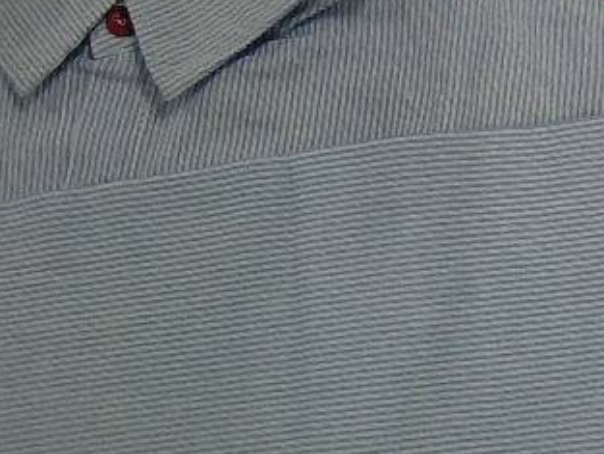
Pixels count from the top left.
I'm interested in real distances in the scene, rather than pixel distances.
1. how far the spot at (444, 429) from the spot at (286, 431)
2.3 inches
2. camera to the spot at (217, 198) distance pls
13.3 inches
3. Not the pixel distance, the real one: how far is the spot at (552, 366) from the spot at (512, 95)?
4.0 inches
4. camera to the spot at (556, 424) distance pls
12.3 inches
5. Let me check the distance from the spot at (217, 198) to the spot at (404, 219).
2.8 inches
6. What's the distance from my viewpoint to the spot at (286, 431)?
12.6 inches
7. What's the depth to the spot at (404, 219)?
12.9 inches
